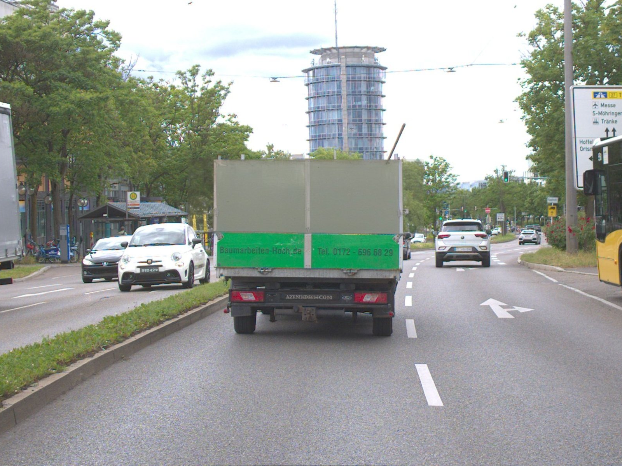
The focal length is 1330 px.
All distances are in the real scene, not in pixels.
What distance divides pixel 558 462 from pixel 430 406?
239 cm

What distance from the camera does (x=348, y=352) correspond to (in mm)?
14852

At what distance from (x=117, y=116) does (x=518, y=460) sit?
58.1 metres

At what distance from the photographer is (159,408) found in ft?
34.2

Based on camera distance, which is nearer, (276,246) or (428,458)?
(428,458)

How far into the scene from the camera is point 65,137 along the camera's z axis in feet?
212

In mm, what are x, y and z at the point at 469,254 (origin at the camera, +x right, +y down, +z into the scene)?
(5017, 662, 42175)

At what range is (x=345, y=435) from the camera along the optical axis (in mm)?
9284

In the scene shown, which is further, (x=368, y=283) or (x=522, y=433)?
(x=368, y=283)

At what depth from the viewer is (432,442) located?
29.9 ft

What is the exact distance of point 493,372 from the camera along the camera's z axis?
42.9ft

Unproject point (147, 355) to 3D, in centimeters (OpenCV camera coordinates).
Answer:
(-174, 130, 1420)

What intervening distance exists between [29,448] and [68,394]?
2133 millimetres

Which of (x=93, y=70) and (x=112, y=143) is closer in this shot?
(x=93, y=70)

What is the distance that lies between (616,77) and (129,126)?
106 ft

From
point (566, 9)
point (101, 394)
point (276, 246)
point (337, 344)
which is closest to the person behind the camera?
point (101, 394)

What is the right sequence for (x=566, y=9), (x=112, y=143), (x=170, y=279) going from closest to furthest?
1. (x=170, y=279)
2. (x=566, y=9)
3. (x=112, y=143)

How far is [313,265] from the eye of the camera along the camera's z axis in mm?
14769

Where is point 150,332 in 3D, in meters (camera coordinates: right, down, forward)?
(-1.85, 1.14, 15.30)

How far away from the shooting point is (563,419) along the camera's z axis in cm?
1013

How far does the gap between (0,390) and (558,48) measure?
124 ft

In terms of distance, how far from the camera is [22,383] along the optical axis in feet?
33.5

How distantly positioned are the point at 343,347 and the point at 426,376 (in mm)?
2815
